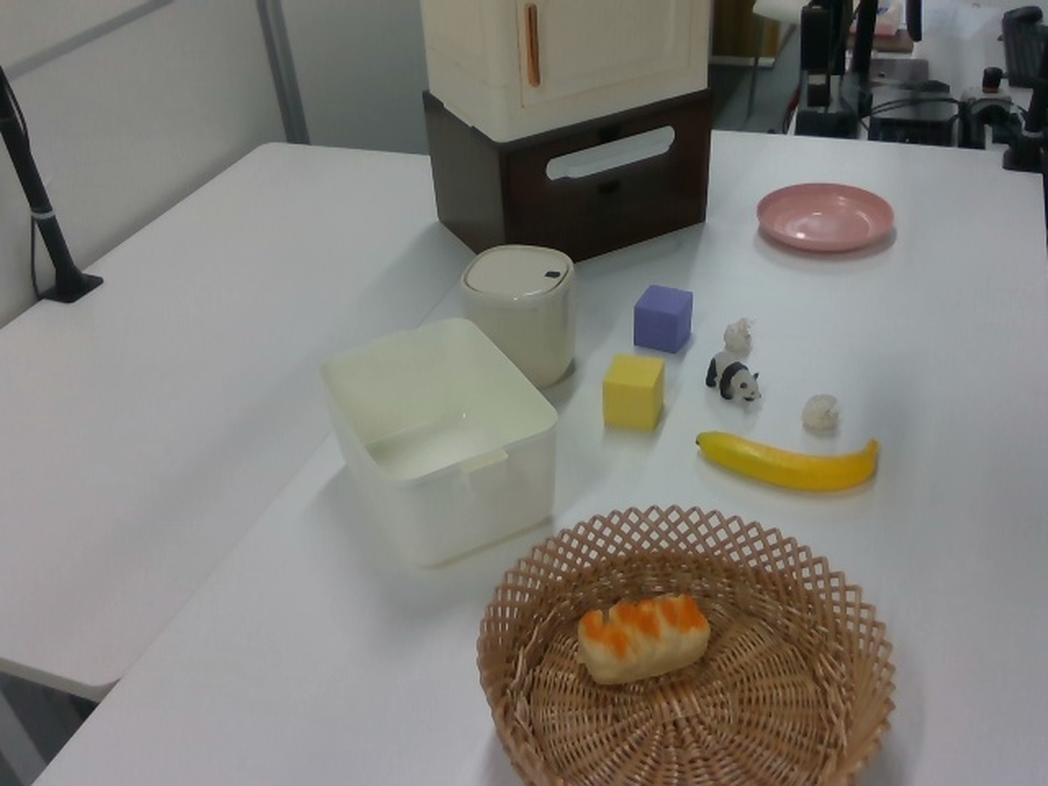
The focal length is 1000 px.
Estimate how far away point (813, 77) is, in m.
0.99
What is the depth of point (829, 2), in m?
0.96
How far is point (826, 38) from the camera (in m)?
0.95
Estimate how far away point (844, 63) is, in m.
1.07
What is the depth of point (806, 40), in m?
0.96
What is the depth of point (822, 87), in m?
1.00
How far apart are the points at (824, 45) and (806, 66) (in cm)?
2.6
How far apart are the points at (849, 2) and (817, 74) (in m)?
0.08
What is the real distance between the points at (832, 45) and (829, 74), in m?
0.03
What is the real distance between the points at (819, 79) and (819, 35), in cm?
5.5
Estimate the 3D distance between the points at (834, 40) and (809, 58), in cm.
2.8
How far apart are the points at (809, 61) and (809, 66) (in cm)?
0.5
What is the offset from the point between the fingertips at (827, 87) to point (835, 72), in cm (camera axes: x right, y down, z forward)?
1.8, -2.5, 3.0
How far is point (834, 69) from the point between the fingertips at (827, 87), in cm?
4.3
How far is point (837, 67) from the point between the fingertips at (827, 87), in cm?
4.4
